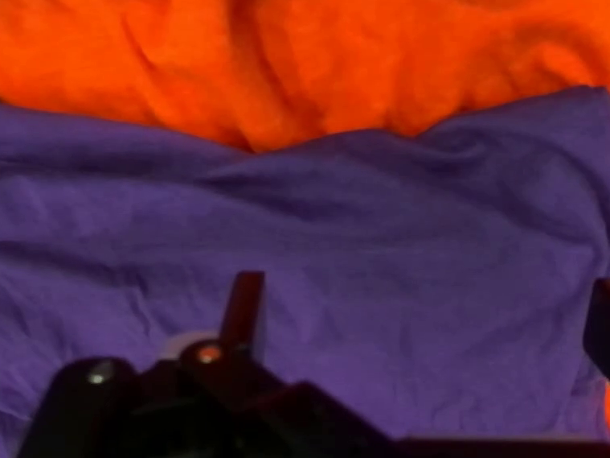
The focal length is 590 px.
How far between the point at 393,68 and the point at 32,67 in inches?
5.52

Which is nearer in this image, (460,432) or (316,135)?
(316,135)

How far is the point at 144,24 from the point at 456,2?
113 millimetres

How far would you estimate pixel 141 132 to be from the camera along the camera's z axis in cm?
23.5

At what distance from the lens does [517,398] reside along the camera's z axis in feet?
0.874

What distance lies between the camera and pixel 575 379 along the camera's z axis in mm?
258

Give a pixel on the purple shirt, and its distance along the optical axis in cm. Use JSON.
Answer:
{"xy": [259, 244], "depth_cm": 24.1}

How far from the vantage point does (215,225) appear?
0.239m

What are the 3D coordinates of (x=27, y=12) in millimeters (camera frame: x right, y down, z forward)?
(-104, -82, 227)

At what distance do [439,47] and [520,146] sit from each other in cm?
4.7

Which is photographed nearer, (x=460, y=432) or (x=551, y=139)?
(x=551, y=139)

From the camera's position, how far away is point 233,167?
232 mm

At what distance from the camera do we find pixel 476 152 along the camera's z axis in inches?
8.58

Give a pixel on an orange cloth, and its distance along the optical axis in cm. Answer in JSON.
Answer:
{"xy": [402, 35], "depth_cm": 21.1}

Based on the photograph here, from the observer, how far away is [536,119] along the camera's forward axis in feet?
0.687

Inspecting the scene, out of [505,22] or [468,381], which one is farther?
[468,381]

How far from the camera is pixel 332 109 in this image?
0.229 meters

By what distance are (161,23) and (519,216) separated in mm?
153

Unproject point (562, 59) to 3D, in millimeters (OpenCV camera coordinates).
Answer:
(91, -60, 205)
